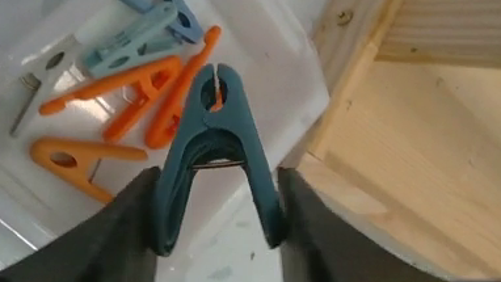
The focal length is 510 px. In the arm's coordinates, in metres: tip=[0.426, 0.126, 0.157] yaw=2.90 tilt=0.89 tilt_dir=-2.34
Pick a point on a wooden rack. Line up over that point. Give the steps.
Wooden rack: pixel (466, 146)
Going straight down, the gripper lands at: (222, 175)
Error right in the image ≈ 0.332 m
Error up in the image ≈ -0.056 m, ignoring height (the point only appears above the landing spot because of the viewpoint)
Image right, in the arm's axes = (cos(yaw), sin(yaw)) = (cos(2.90), sin(2.90)) = (-0.971, 0.239)
Image up, in the arm's axes = (-sin(yaw), cos(yaw)) = (-0.239, -0.971)
Move = error right * image right + error up * image up = 0.332 * (-0.971, 0.239) + (-0.056) * (-0.239, -0.971) = (-0.309, 0.134) m
Goal = tip + move = (0.426, 0.126) + (-0.309, 0.134) = (0.117, 0.260) m
Length of the move = sqrt((-0.309)^2 + 0.134^2) = 0.337 m
Lined up already (within 0.02 m)? 0.337 >= 0.02, so no
